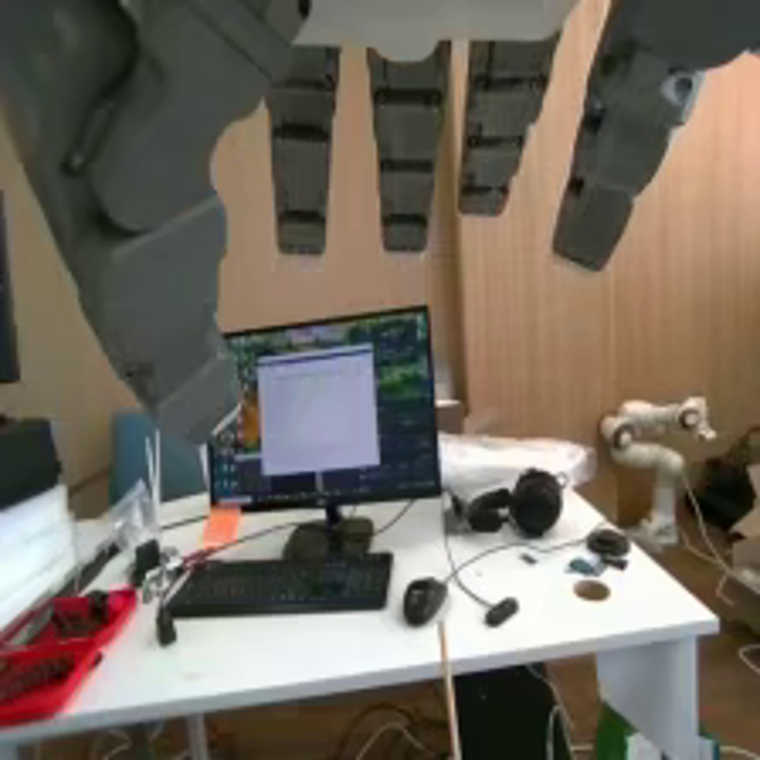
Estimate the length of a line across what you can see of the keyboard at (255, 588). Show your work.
True span ≈ 43.9 cm
Edge pixels: (177, 593), (387, 581)
Span in pixels = √((387 - 177)² + (593 - 581)²) = 210 px
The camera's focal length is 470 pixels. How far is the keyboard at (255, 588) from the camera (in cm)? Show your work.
Depth = focal length · true span / span in pixels = 470 · 43.9 / 210 = 98.3 cm
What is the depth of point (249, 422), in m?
1.08
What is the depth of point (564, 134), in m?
2.53
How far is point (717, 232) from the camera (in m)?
2.70
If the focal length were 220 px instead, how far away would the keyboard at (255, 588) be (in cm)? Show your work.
Depth = focal length · true span / span in pixels = 220 · 43.9 / 210 = 46.0 cm
